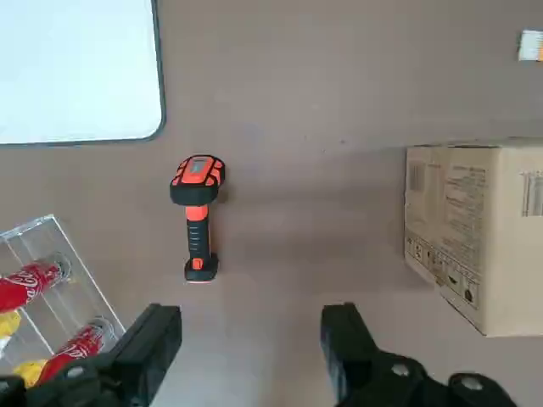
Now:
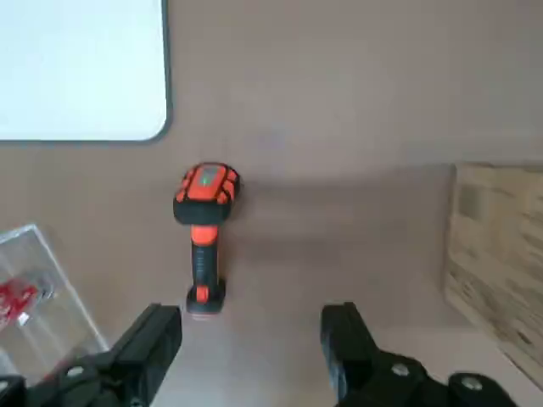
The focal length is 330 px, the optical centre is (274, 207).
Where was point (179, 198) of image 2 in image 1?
[174, 183]
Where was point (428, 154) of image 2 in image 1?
[384, 140]
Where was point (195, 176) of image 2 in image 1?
[187, 166]
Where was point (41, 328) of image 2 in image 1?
[61, 304]
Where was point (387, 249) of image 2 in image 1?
[354, 223]
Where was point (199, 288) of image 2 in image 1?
[195, 261]
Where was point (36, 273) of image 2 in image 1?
[56, 255]
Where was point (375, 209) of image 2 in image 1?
[342, 189]
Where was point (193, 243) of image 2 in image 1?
[188, 220]
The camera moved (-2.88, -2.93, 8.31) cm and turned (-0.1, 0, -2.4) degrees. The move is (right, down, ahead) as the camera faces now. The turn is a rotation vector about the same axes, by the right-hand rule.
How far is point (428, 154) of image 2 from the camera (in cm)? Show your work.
Match in image 1: (384, 140)
Lens distortion: small
Without the rotation = (384, 140) rotated by (0.1, 0, 2.4) degrees = (387, 144)
Disparity in x = 387 − 428 = -41 px
Pixels from centre = 387 − 274 = 113 px
Depth = (focal length × move right − pixels from centre × move ahead) / disparity = (330 × (-2.88) − 113 × 8.31) / (-41) = (-950.4 − 939.03) / (-41) = -1889.43 / (-41) = 46.1 cm
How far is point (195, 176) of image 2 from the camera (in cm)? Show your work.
Match in image 1: (187, 166)
Lens distortion: small
Without the rotation = (187, 166) rotated by (0.1, 0, 2.4) degrees = (189, 162)
Disparity in y = 162 − 176 = -14 px
Pixels from centre = 162 − 207 = -45 px
Depth = (focal length × move down − pixels from centre × move ahead) / disparity = (330 × (-2.93) − (-45) × 8.31) / (-14) = (-966.9 − (-373.95)) / (-14) = -592.95 / (-14) = 42.4 cm
